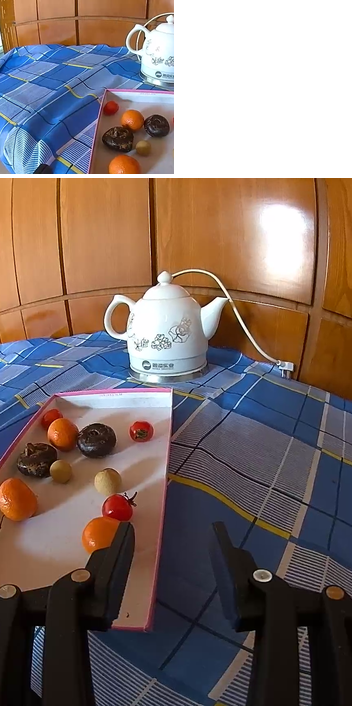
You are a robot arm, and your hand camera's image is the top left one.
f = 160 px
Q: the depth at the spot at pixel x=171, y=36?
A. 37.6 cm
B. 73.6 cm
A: A
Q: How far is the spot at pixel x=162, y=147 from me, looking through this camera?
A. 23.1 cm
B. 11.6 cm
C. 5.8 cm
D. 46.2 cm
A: A
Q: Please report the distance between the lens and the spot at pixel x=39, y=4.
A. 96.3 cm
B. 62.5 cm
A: A
